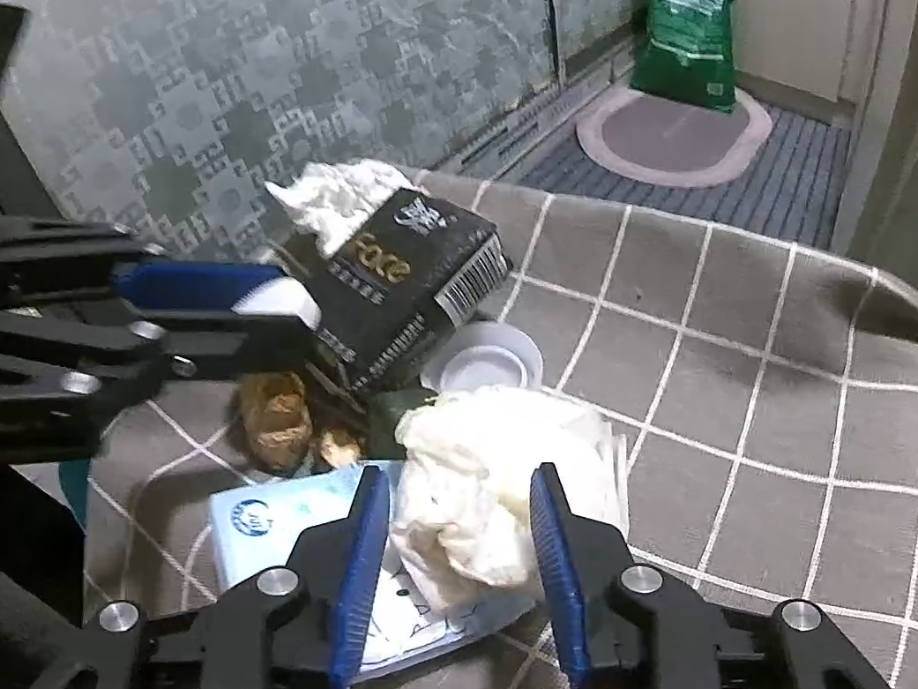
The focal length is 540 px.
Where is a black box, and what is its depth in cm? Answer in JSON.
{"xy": [417, 270], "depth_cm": 17.1}
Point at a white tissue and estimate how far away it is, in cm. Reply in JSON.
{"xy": [461, 536], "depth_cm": 10.8}
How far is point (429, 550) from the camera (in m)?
0.113
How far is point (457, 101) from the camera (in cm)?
81.3
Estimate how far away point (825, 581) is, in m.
0.111
